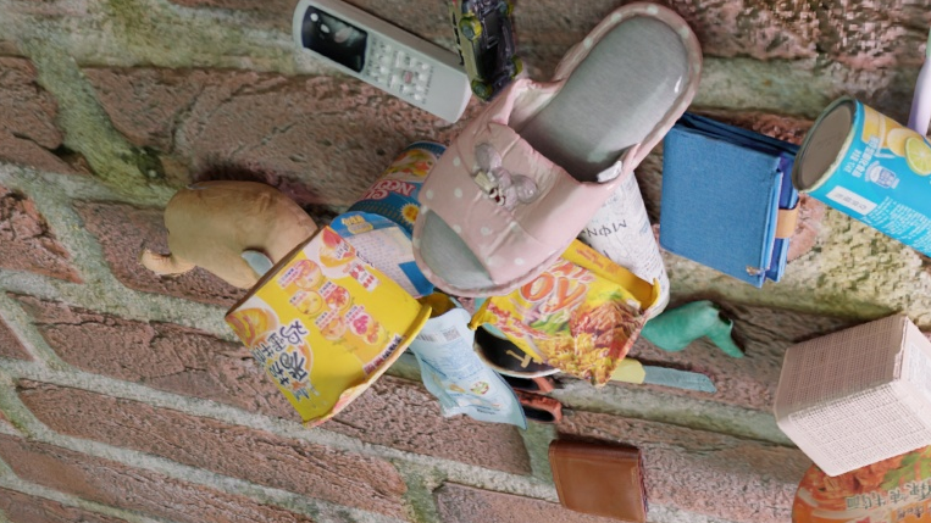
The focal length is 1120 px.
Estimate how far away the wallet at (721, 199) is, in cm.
84.3
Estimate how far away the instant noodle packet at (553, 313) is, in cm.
88.4
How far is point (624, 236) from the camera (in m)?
0.873
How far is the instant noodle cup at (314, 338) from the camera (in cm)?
88.1
